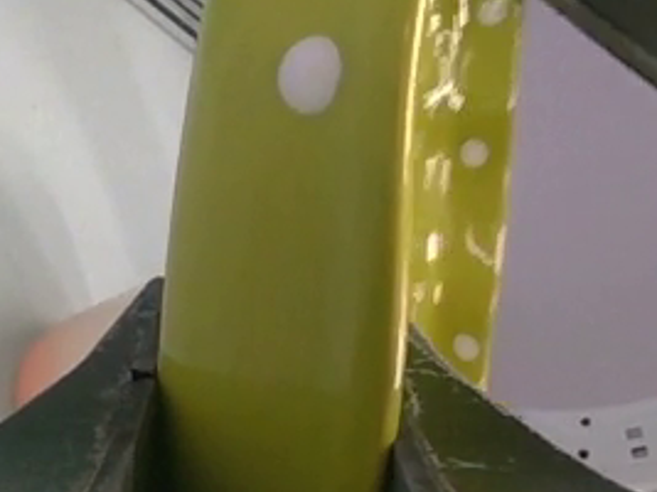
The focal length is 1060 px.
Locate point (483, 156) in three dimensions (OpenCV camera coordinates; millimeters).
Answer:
(38, -22, 261)

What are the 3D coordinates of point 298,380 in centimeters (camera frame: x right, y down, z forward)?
(-0.3, 1.2, 9.8)

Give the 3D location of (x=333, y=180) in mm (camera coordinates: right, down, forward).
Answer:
(0, -6, 95)

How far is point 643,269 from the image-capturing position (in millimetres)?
887

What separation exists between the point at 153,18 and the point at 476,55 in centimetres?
52.3

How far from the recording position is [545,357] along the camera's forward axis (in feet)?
3.073

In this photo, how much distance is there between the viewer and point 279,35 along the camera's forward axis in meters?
0.098

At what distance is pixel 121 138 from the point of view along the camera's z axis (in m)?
0.657

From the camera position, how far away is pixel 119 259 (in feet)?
2.015

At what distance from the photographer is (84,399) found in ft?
0.326

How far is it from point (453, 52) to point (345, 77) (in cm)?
15.6

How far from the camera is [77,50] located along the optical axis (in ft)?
2.119

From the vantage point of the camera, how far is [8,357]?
51.6 cm

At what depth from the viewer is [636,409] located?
597mm
